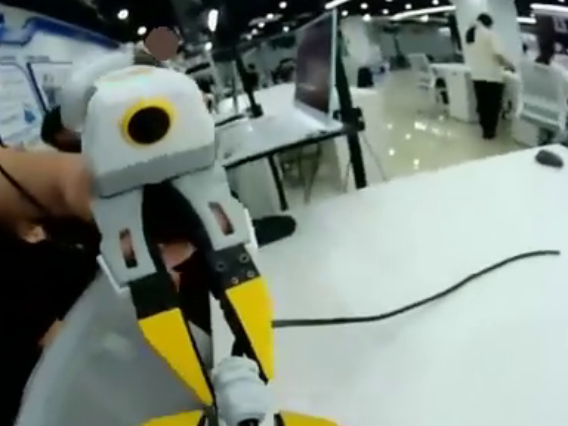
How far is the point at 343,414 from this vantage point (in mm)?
261

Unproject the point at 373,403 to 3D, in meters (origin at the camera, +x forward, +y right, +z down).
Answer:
(0.266, 0.099, 0.185)

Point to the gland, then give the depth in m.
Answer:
[241, 391], 0.103 m

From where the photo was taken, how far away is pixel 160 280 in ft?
0.463

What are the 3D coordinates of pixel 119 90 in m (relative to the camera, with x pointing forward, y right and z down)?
(0.131, -0.077, -0.064)

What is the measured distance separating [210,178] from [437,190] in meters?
0.587

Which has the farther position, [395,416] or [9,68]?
[9,68]

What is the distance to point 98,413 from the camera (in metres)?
0.202

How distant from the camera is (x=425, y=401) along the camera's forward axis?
0.253 metres

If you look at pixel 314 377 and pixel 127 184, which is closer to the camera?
pixel 127 184

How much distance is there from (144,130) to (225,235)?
7.1 cm

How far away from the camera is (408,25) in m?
4.885

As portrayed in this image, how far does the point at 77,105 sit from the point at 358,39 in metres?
6.350

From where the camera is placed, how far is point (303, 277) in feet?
1.534

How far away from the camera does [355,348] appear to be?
33.4 cm

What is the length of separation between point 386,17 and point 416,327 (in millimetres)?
6453

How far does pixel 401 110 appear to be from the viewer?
459.3 centimetres

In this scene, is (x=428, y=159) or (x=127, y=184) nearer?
(x=127, y=184)
